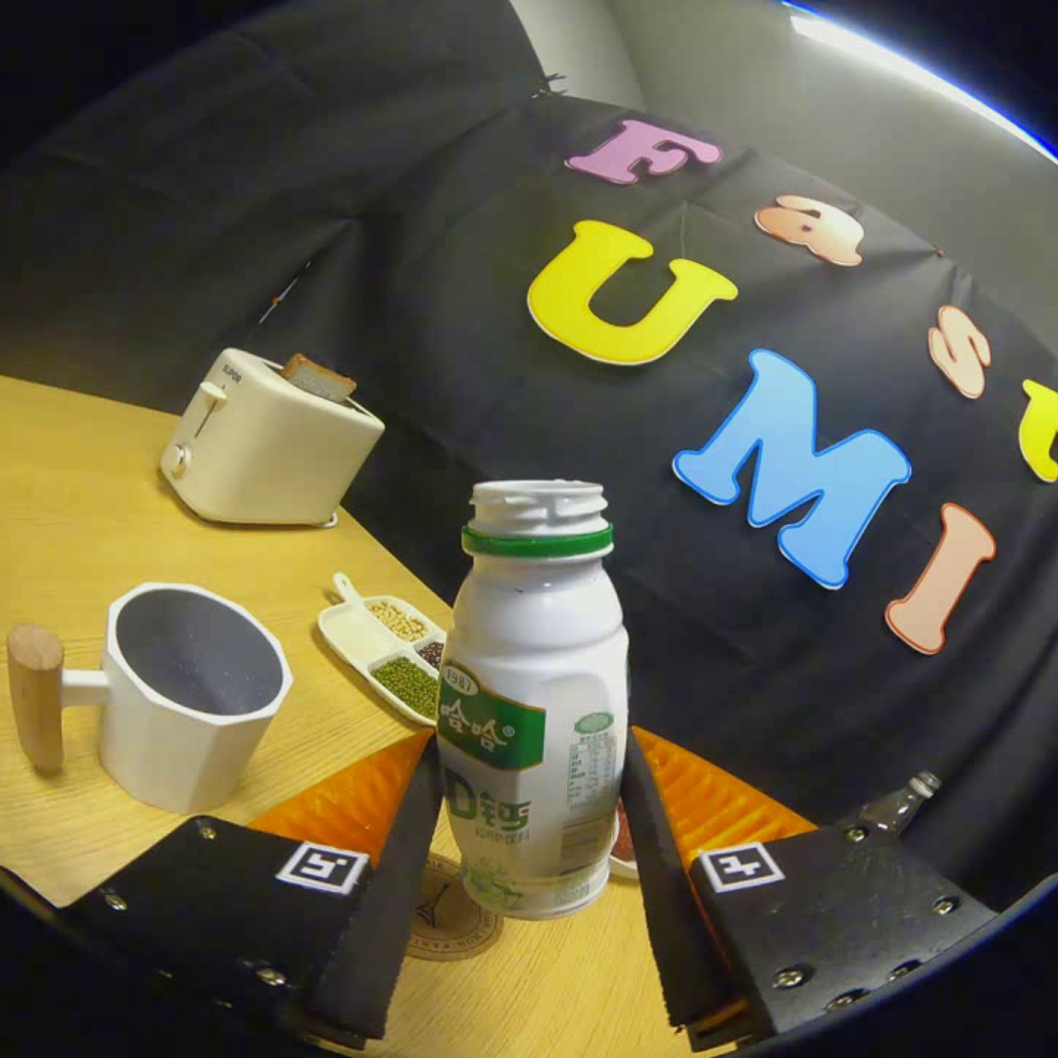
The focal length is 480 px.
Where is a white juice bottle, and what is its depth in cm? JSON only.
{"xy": [534, 692], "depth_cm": 10.2}
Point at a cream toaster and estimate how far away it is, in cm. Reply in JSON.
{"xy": [272, 441], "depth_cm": 45.2}
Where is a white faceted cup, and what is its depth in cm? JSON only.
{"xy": [199, 692], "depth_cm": 17.6}
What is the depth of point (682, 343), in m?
0.71
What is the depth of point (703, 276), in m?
0.70
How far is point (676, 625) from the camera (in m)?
0.70
